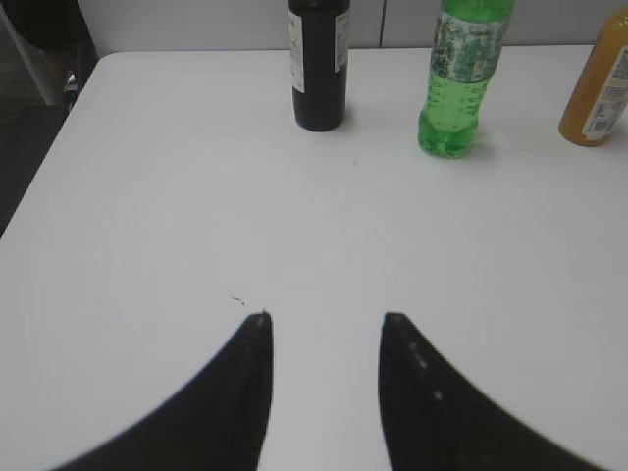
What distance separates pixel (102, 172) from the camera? 47.1 cm
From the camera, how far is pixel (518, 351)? 35.3 cm
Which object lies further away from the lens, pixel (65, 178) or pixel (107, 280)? pixel (65, 178)
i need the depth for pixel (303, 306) 37.4 cm
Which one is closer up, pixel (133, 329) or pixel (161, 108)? pixel (133, 329)
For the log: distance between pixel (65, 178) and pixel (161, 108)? 13.5 cm
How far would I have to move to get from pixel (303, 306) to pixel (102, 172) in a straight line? 24.8 cm
